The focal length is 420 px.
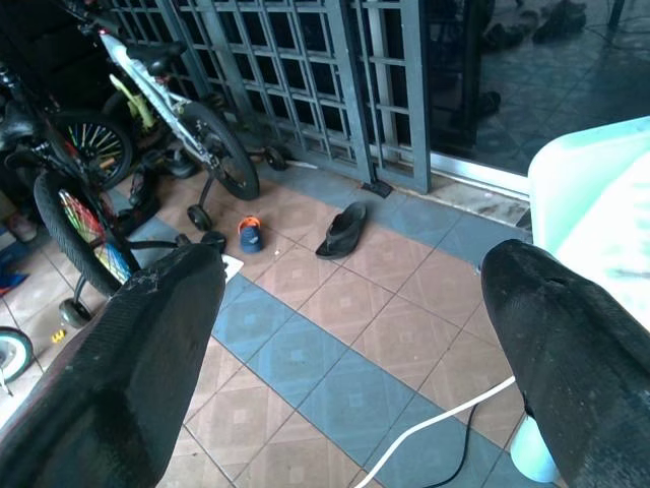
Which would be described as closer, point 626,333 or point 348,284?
point 626,333

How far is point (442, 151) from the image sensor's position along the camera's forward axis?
1.29 meters

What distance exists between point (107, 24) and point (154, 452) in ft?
5.22

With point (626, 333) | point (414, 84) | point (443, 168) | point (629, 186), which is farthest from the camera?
point (443, 168)

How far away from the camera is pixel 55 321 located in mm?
1273

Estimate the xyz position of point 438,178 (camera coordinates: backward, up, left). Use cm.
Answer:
(-130.8, 20.5, -35.2)

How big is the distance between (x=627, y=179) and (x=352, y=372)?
0.74 meters

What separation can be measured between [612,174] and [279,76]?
3.893 feet

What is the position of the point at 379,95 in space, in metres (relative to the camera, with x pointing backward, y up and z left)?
(-1.185, 0.428, -0.148)

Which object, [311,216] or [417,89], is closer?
[417,89]

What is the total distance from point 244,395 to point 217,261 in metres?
0.96

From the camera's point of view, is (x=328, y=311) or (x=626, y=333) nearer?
(x=626, y=333)

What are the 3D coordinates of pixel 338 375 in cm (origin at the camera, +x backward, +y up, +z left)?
(-95.3, -31.0, -2.4)

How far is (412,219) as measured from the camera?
4.037 feet

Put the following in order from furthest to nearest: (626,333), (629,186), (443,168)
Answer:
(443,168)
(629,186)
(626,333)

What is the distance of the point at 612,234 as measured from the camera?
0.996ft

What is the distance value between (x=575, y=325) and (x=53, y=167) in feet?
4.59

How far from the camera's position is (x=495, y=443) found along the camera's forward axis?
0.79 m

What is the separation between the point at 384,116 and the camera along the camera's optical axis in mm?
1226

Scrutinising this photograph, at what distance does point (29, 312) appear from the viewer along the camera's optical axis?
4.360 feet

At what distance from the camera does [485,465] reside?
0.77 metres

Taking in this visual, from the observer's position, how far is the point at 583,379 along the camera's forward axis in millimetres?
64

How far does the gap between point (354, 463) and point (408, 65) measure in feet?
3.04
